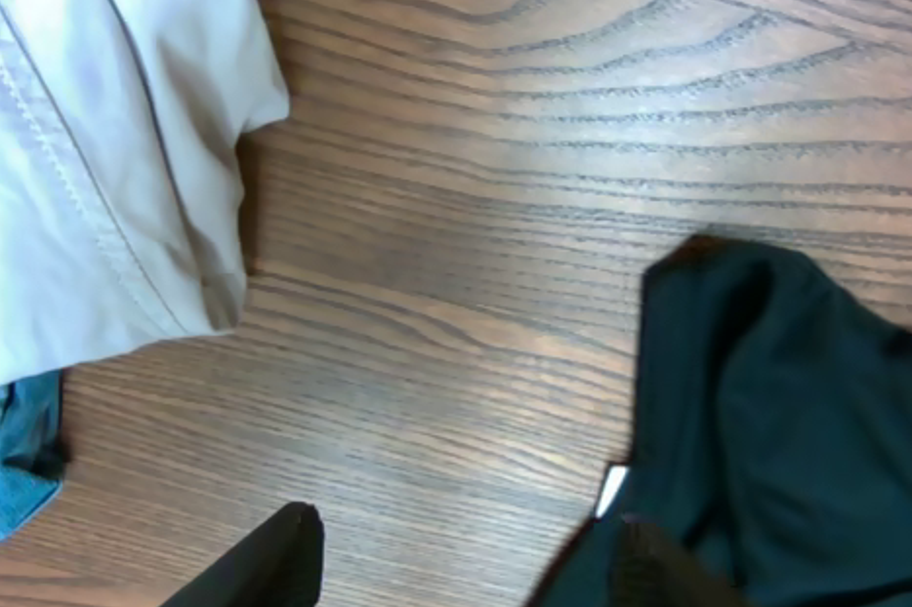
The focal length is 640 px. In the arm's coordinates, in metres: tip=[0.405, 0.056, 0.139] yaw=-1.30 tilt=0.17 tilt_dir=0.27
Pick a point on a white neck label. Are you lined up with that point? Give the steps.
White neck label: at (614, 488)
Going straight down, the gripper lands at: (468, 292)
Error right in the image ≈ 0.059 m
Error up in the image ≈ -0.083 m
Image right, in the arm's axes = (cos(yaw), sin(yaw)) = (cos(-1.30), sin(-1.30)) = (0.267, -0.964)
Image up, in the arm's axes = (-sin(yaw), cos(yaw)) = (0.964, 0.267)
Move = error right × image right + error up × image up = 0.059 × (0.267, -0.964) + (-0.083) × (0.964, 0.267) = (-0.064, -0.079) m
New position = tip + move = (0.405, 0.056) + (-0.064, -0.079) = (0.341, -0.023) m
Distance to move = √((-0.064)² + (-0.079)²) = 0.102 m
Lined up (within 0.02 m)? 0.102 ≥ 0.02, so no
